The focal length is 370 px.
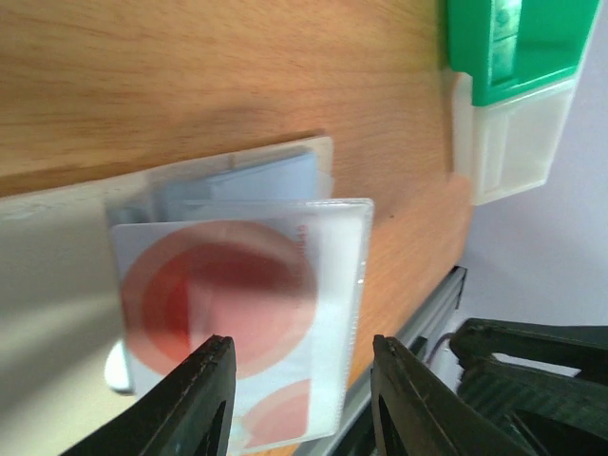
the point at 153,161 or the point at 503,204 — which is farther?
the point at 503,204

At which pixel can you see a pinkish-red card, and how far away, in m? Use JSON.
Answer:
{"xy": [219, 295], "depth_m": 0.101}

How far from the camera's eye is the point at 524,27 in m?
0.275

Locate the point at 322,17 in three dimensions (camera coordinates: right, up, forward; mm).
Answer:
(8, 79, 140)

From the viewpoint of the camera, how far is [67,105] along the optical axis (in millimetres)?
78

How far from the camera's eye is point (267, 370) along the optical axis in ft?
0.380

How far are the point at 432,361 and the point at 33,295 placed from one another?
0.505m

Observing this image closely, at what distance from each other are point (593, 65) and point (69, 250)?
22.78 inches

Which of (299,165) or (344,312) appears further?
(299,165)

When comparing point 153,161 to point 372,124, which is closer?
point 153,161

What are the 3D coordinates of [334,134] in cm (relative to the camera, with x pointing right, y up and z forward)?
(1.5, 4.1, 16.9)

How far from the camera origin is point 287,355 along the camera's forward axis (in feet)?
0.382

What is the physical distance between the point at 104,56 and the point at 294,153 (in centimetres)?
7.4

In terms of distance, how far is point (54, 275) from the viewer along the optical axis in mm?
81

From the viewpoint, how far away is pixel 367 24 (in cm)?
16.7

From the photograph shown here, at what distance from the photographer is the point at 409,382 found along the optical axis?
70 millimetres

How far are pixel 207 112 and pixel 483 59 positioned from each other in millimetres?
199

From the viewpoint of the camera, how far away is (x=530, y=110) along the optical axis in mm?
270

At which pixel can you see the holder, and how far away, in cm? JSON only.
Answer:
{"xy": [57, 247], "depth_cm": 8.1}

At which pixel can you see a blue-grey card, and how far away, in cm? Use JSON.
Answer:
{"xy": [257, 181], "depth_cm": 12.3}
